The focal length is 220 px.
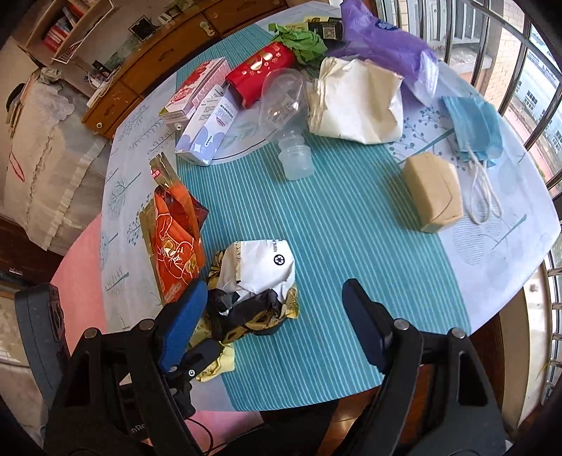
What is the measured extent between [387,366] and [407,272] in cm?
10.8

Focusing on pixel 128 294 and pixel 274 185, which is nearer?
pixel 274 185

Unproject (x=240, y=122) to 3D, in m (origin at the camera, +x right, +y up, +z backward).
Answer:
(-0.043, 0.124, -0.249)

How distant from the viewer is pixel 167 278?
0.667 ft

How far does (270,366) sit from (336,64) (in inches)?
10.29

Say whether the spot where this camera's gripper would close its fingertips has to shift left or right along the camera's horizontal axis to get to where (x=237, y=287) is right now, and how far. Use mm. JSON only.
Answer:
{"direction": "left", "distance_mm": 27}

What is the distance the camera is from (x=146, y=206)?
0.904ft

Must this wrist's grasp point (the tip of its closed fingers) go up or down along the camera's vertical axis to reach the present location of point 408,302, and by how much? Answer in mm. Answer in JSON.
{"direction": "down", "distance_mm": 26}

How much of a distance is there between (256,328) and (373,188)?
145 millimetres

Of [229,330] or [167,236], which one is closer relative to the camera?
[229,330]

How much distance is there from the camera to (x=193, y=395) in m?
0.175

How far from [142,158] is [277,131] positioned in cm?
27.8

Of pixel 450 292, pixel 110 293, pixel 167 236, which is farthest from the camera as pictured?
pixel 110 293

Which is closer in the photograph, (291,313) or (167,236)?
(291,313)

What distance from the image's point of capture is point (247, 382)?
0.162 metres

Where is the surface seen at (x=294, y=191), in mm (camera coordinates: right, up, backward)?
(17, 27, -197)

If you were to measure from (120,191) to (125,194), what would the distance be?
0.096 feet

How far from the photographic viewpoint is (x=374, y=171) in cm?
17.4

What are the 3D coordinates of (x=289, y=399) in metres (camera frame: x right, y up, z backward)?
(0.013, -0.158, -0.144)

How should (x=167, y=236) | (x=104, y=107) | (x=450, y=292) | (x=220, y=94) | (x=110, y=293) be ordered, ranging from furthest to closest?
(x=104, y=107) → (x=110, y=293) → (x=220, y=94) → (x=167, y=236) → (x=450, y=292)

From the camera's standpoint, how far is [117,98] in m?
0.749

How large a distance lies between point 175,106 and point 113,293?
30.8 centimetres

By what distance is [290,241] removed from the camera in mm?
185

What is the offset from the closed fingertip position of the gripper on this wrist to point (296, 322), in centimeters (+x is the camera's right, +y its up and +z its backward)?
(1.6, -4.6, -3.4)

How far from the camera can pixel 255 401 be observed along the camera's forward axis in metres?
0.153

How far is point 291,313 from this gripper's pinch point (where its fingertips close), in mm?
41

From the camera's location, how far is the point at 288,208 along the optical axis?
0.638 ft
